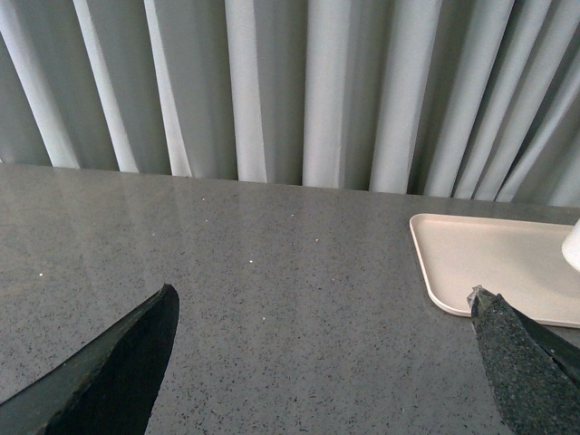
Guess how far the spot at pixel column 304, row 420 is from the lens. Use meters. Somewhere near 0.31 meters.
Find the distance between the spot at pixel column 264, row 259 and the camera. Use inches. Approximately 20 inches.
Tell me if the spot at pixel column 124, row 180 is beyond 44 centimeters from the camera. yes
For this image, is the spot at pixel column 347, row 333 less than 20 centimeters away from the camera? no
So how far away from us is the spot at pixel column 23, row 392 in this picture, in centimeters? I'd estimate 6 centimeters.
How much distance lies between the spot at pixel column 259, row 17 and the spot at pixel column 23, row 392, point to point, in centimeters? Around 58 centimeters.
